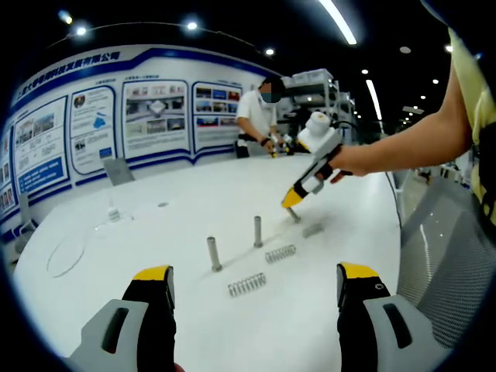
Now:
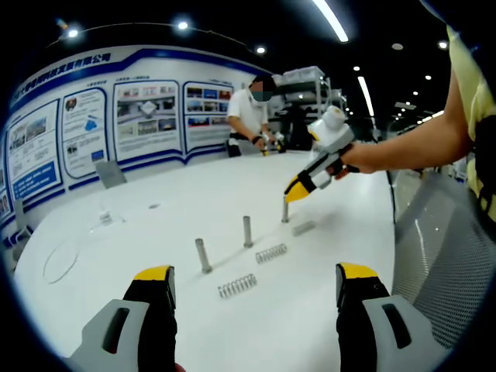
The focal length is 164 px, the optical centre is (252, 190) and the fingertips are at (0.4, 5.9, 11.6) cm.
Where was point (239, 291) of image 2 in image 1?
[249, 289]
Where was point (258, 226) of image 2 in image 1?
[268, 227]
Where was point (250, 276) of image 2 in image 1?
[260, 275]
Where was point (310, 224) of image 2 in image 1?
[319, 226]
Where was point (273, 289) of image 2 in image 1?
[281, 289]
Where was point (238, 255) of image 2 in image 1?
[248, 254]
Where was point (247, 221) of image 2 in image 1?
[258, 221]
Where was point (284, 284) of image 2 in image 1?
[293, 283]
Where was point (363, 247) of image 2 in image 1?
[370, 249]
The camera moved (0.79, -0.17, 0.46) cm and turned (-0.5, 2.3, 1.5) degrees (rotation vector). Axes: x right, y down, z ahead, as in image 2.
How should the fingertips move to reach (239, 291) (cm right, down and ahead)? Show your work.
Match in image 1: (249, 289)
Lens distortion: too large to triangulate
Estimated depth ≈ 18.4 cm
Right of the camera ≈ -1.6 cm
Down from the camera ≈ 13.1 cm
Offset = (right, down, depth) - fingertips = (-1.6, 13.1, 18.4) - (0.4, 5.9, 11.6) = (-2.0, 7.2, 6.8) cm
Would the fingertips close on that exact spot? no
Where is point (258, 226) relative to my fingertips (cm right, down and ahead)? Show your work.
Match in image 1: (268, 227)
Lens distortion: small
Without the rotation = (268, 227) rotated by (0.5, -2.3, -1.5) degrees = (262, 225)
Disparity in x = 262 - 258 = 4 px, too small to triangulate
Estimated depth ≈ 33.8 cm
Right of the camera ≈ 1.3 cm
Down from the camera ≈ 7.6 cm
Offset = (right, down, depth) - fingertips = (1.3, 7.6, 33.8) - (0.4, 5.9, 11.6) = (0.9, 1.7, 22.2) cm
Would the fingertips close on that exact spot? no
